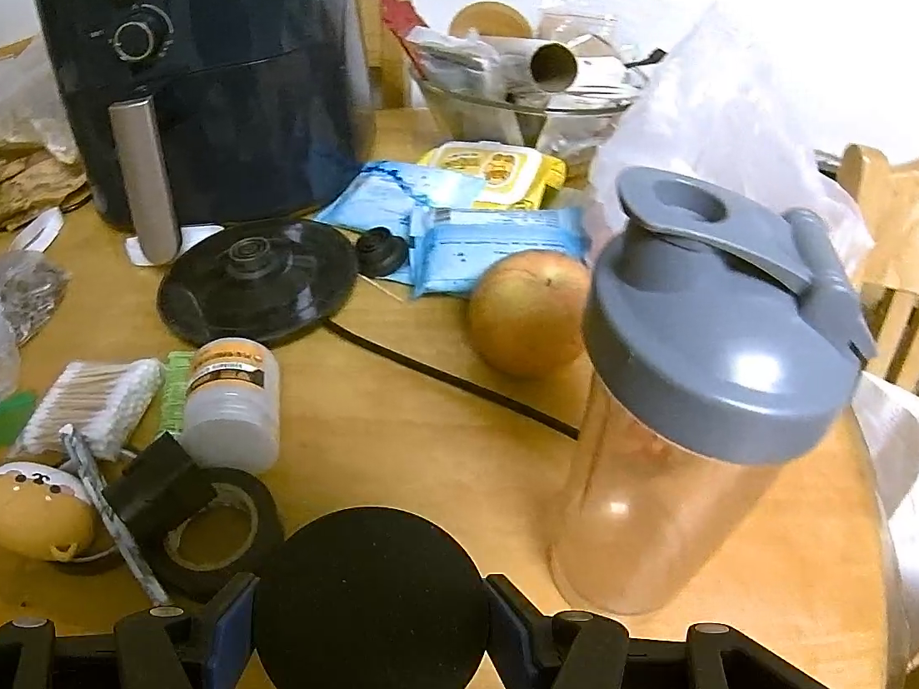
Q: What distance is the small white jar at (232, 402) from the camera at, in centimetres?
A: Its depth is about 30.4 cm.
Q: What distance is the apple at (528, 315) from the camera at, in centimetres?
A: Its depth is about 33.5 cm.
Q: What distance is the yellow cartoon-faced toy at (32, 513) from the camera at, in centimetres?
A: Its depth is about 27.5 cm.
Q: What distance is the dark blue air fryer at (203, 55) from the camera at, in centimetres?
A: Its depth is about 36.4 cm.
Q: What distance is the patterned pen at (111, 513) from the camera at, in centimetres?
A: Its depth is about 28.8 cm.
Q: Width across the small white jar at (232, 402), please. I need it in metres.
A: Looks like 0.048 m.
